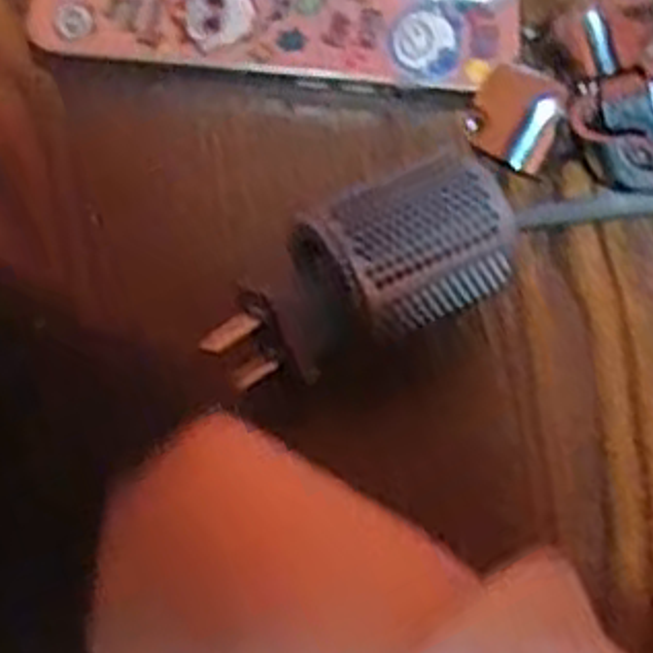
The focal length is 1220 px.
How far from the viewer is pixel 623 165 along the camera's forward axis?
0.326m

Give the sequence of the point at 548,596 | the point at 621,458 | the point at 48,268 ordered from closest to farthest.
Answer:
1. the point at 548,596
2. the point at 621,458
3. the point at 48,268

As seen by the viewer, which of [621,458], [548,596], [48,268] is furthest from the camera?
[48,268]

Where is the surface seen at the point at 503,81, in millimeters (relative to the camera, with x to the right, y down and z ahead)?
(50, -69, 344)

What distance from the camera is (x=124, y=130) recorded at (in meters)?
0.348

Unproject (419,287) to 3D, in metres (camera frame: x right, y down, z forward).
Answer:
(0.022, -0.009, 0.288)

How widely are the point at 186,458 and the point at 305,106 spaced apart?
0.519 feet

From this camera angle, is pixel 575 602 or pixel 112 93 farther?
pixel 112 93

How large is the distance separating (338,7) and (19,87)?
0.318ft

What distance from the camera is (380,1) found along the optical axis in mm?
358

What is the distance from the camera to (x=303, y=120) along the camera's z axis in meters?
0.349

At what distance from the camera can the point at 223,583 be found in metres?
0.222

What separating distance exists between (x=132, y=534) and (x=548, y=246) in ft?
0.510

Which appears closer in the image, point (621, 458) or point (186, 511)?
point (186, 511)

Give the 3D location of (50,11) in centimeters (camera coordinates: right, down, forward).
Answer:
(-8.2, -9.3, 35.0)

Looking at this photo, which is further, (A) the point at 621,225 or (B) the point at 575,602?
(A) the point at 621,225

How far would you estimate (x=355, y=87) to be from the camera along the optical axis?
1.137 feet

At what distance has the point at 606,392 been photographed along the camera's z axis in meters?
0.307

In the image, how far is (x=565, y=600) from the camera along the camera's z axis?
0.207 metres

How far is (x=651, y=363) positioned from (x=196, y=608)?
0.143 metres

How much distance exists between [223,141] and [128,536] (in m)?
0.155

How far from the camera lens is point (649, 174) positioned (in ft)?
1.077

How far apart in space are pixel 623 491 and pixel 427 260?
71mm
